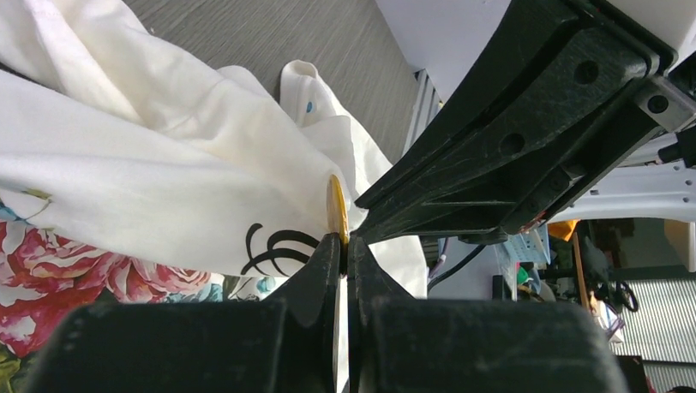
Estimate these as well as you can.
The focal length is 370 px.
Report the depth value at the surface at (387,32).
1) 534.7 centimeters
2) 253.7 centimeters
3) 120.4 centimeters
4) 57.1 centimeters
4)
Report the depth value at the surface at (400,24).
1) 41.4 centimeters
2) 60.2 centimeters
2)
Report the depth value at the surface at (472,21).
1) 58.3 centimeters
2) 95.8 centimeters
1)
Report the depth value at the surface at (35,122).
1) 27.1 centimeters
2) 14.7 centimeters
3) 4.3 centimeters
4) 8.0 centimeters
2)
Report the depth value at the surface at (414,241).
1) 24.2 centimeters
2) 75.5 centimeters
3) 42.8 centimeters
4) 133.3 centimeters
3)
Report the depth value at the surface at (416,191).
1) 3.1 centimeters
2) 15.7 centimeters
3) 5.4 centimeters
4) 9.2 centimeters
2)
